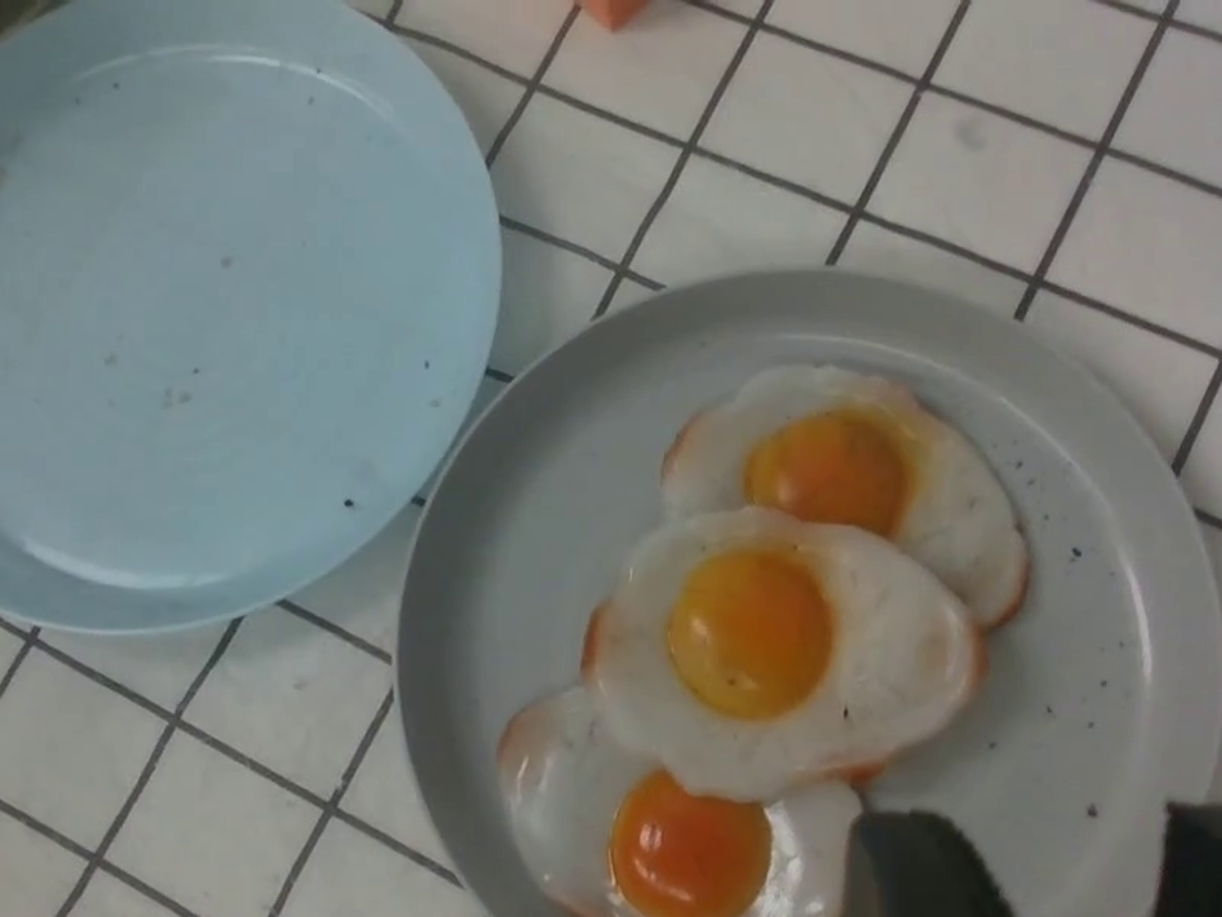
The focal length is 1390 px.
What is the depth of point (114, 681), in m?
0.368
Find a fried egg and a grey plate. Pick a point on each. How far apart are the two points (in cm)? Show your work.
Fried egg: at (825, 449), depth ≈ 33.6 cm
Grey plate: at (1077, 745), depth ≈ 31.9 cm
Gap in the image plane ≈ 8.7 cm
Depth gap = 33.6 − 31.9 = 1.7 cm
Distance = √(gap in the image plane² + depth gap²) = √(8.7² + 1.7²) = 8.9 cm
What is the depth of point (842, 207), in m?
0.364
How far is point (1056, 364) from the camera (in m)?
0.328
